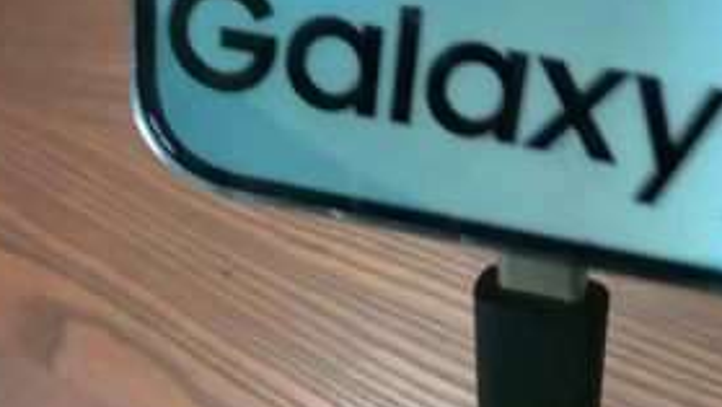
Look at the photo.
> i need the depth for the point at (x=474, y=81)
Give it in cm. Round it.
6 centimeters, roughly.
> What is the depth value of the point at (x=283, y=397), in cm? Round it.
It's 42 centimeters away.
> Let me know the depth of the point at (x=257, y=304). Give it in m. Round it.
Maybe 0.43 meters.
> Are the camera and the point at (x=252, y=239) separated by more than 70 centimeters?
No
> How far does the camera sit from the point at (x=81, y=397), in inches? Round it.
Depth: 21 inches.
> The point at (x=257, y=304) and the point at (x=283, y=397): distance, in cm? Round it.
I get 5 centimeters.
